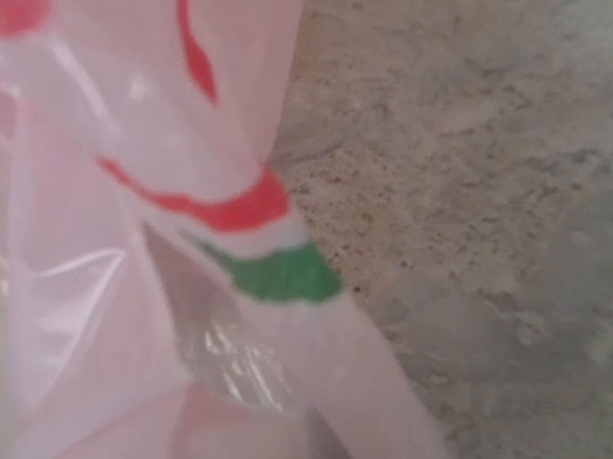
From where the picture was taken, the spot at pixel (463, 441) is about 0.099 meters away.
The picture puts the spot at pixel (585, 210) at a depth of 0.083 meters.
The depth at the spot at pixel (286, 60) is 0.090 meters.
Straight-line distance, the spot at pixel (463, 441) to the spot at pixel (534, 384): 0.015 meters.
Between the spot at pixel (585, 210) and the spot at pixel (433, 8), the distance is 0.035 meters.
